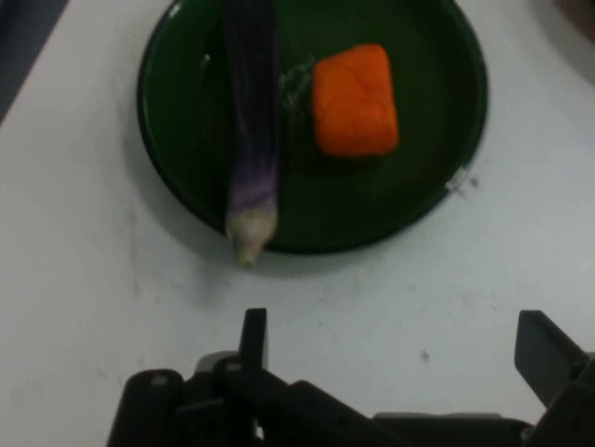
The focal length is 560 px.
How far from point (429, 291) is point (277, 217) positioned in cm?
10.3

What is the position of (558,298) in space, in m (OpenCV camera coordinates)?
(0.156, 0.045, 0.340)

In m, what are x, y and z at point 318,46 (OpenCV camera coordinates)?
(0.014, -0.123, 0.393)

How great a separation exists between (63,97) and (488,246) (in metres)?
0.302

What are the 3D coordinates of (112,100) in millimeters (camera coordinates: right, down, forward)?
(-128, -85, 391)

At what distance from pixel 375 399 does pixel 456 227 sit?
0.117m

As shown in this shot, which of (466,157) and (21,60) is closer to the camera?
(466,157)

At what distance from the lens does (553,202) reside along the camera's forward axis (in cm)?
35.7

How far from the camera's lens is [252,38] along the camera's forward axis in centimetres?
36.2

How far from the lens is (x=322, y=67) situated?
351 mm

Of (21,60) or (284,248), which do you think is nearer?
(284,248)

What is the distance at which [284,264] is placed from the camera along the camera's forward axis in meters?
0.353

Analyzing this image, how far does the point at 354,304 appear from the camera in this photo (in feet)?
1.129

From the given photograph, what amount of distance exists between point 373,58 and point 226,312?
18.0cm

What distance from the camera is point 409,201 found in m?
0.346

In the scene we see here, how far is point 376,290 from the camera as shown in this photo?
346 mm

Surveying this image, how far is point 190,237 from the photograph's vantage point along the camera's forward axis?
0.361m

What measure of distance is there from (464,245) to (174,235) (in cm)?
18.4

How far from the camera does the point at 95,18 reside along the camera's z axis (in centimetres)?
40.9

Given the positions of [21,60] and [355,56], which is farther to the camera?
[21,60]

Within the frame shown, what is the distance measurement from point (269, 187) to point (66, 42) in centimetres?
19.9
